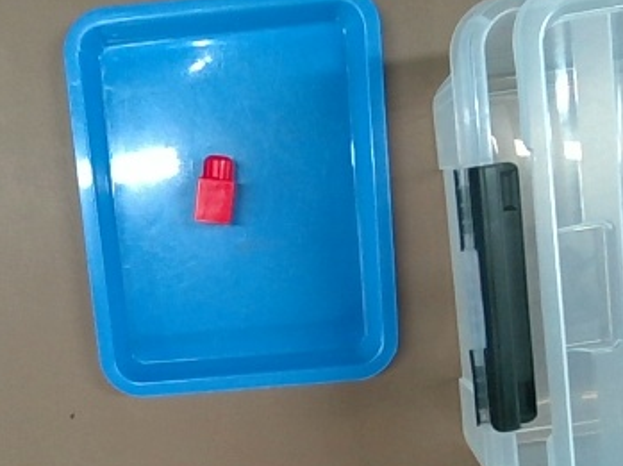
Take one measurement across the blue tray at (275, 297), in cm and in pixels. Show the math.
True span ≈ 26.4 cm
Edges: (81, 202), (387, 178)
Span in pixels = √((387 − 81)² + (202 − 178)²) = 307 px
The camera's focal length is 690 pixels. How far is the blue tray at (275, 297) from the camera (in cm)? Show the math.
Depth = focal length × true span / span in pixels = 690 × 26.4 / 307 = 59.3 cm
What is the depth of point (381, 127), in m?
0.58
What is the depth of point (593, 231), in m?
0.47
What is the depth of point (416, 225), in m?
0.61
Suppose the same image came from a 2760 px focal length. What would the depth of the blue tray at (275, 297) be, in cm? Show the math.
Depth = focal length × true span / span in pixels = 2760 × 26.4 / 307 = 237.3 cm
